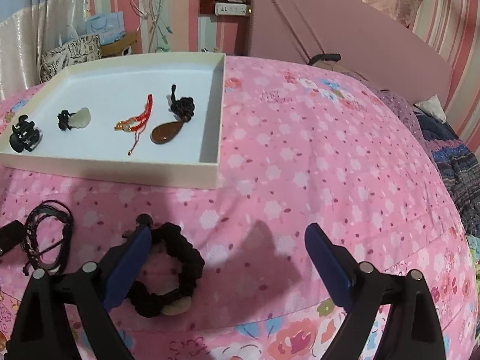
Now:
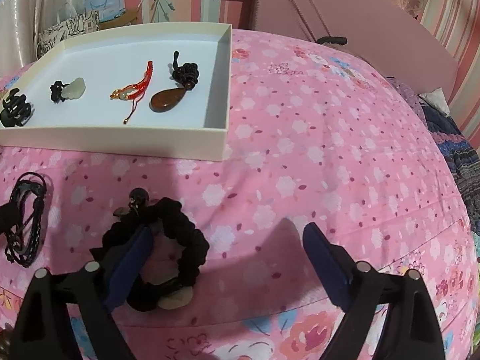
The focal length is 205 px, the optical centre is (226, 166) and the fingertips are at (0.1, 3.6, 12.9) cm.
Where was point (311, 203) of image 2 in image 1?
[295, 224]
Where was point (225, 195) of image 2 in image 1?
[218, 219]
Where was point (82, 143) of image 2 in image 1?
[91, 173]
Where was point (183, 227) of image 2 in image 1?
[182, 247]
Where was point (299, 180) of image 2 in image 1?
[285, 204]
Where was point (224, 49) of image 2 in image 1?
[218, 81]
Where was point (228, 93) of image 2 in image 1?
[220, 128]
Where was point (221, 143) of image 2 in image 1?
[215, 174]
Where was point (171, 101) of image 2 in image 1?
[170, 133]
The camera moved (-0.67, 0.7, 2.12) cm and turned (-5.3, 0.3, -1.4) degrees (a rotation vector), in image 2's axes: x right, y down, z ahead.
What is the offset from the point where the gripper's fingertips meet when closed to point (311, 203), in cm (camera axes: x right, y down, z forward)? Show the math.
In image 1: (295, 224)
Lens distortion: too large to triangulate
Depth ~ 13.5 cm
Right of the camera ~ 6.0 cm
Down from the camera ~ 2.6 cm
Offset = (right, down, depth) - fingertips = (6.0, 2.6, 13.5) - (0.1, 3.6, 12.9) = (5.9, -1.0, 0.6) cm
Is that point where the fingertips would close? no
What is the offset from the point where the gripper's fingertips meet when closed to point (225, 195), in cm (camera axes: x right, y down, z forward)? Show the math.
In image 1: (218, 219)
Lens distortion: small
With the camera's turn undone = (218, 219) rotated by (5.3, -0.3, 1.4) degrees = (216, 199)
Parallax in x = 216 - 225 = -9 px, too small to triangulate
Depth ~ 13.5 cm
Right of the camera = (x - centre x) * depth / focal length = (225 - 226) * 13.5 / 205 = -0.1 cm
Down from the camera = (y - centre y) * depth / focal length = (195 - 166) * 13.5 / 205 = 1.9 cm
Offset = (right, down, depth) - fingertips = (-0.1, 1.9, 13.5) - (0.1, 3.6, 12.9) = (-0.2, -1.7, 0.6) cm
Is that point where the fingertips would close? maybe
